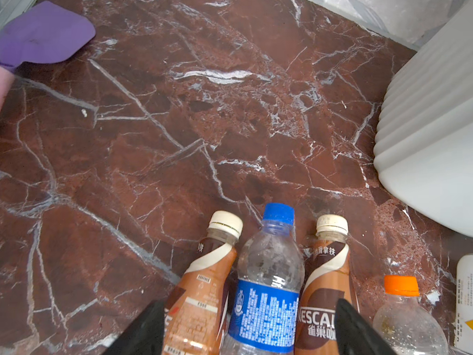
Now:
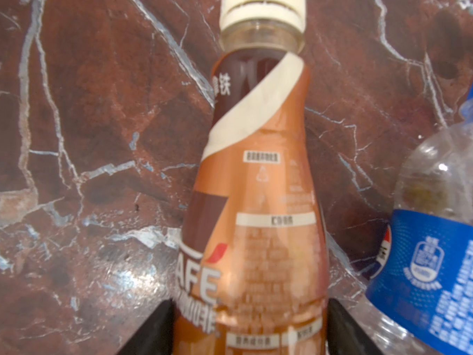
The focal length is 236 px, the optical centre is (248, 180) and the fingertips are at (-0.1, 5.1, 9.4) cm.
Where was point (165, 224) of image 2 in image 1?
[118, 330]
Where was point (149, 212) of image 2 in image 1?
[108, 326]
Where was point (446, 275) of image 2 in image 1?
[244, 306]
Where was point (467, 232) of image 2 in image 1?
[249, 285]
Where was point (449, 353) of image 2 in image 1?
[246, 343]
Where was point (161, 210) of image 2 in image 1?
[116, 322]
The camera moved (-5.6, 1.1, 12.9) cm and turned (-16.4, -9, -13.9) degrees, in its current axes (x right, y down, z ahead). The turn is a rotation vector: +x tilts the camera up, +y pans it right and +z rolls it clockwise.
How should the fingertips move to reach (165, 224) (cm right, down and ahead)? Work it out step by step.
In image 1: (118, 330)
Lens distortion: small, but non-square pixels can throw off triangulation
Depth by eye ≈ 11.8 cm
Right of the camera = (x − centre x) × depth ÷ focal length = (165 − 248) × 11.8 ÷ 236 = -4.2 cm
Down from the camera = (y − centre y) × depth ÷ focal length = (224 − 180) × 11.8 ÷ 236 = 2.2 cm
Offset = (right, down, depth) − fingertips = (-4.2, 2.2, 11.8) − (-0.1, 5.1, 9.4) = (-4.1, -2.9, 2.4) cm
Between the fingers? no
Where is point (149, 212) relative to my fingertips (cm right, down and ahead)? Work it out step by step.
In image 1: (108, 326)
Lens distortion: small
With the camera's turn undone = (108, 326) rotated by (16.4, 9, 13.9) degrees = (147, 212)
Parallax in x = 147 − 149 = -2 px, too small to triangulate
Depth by eye ≈ 11.7 cm
Right of the camera = (x − centre x) × depth ÷ focal length = (149 − 248) × 11.7 ÷ 236 = -4.9 cm
Down from the camera = (y − centre y) × depth ÷ focal length = (212 − 180) × 11.7 ÷ 236 = 1.6 cm
Offset = (right, down, depth) − fingertips = (-4.9, 1.6, 11.7) − (-0.1, 5.1, 9.4) = (-4.8, -3.5, 2.3) cm
Between the fingers? no
